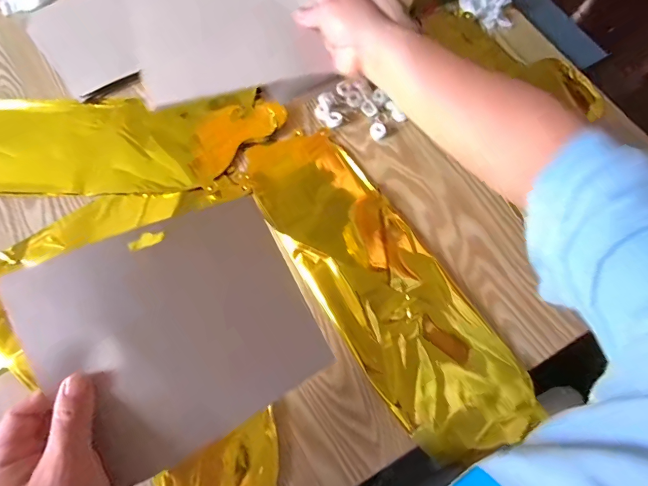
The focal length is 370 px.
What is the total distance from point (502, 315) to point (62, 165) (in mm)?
533

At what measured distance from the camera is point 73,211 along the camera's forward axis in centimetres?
42.0

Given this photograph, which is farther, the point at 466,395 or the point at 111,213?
the point at 111,213

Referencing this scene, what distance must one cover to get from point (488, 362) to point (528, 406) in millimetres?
51

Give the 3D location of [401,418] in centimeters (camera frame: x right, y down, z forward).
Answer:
(7.4, 16.8, 35.0)

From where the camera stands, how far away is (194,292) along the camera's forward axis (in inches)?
14.52

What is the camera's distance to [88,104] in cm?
47.1

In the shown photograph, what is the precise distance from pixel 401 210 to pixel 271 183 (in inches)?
6.22

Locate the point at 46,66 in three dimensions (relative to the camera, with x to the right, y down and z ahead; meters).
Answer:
(-0.375, -0.238, 0.496)

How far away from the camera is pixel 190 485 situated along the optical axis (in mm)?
328

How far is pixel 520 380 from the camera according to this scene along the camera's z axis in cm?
36.2

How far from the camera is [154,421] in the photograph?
28.9 cm

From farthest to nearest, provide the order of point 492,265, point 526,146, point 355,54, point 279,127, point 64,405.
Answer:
point 279,127 > point 492,265 > point 355,54 > point 526,146 > point 64,405

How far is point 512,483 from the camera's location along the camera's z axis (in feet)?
0.818

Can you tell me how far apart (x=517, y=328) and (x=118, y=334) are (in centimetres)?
38.1

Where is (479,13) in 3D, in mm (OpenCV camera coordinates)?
(223, -329, 526)

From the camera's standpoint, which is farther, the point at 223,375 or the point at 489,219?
the point at 489,219

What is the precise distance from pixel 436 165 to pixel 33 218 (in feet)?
1.568

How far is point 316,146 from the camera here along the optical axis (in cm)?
45.5

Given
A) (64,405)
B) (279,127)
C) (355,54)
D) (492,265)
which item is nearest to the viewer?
(64,405)

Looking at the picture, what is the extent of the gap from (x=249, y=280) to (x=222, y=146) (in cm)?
16.8

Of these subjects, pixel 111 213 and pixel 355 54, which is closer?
pixel 355 54

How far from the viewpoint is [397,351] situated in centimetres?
37.0
